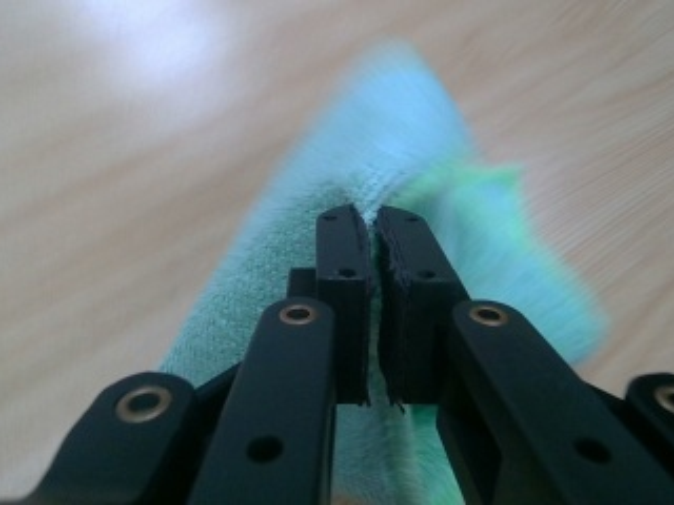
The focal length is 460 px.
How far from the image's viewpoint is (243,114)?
22.3 cm

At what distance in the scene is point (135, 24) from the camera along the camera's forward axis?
24.7 cm

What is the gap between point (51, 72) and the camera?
0.229 m

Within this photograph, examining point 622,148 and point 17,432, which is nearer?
point 17,432

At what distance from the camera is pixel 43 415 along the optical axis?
0.160 metres

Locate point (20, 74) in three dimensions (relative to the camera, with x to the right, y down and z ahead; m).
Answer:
(-0.159, -0.089, 0.227)

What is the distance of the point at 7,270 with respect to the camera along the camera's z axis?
0.182 m

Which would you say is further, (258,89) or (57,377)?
(258,89)

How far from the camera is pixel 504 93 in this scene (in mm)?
239

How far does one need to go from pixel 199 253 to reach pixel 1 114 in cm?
12.5

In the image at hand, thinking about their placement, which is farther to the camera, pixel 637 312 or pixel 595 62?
pixel 595 62

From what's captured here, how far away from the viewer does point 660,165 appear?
0.224 metres

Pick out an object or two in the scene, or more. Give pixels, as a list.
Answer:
- green cloth [270,253]

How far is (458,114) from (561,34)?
95 millimetres

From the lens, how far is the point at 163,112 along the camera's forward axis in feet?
0.727

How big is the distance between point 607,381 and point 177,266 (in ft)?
0.576

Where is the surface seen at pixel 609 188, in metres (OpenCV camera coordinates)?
(0.129, -0.031, 0.216)

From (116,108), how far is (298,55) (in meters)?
0.095
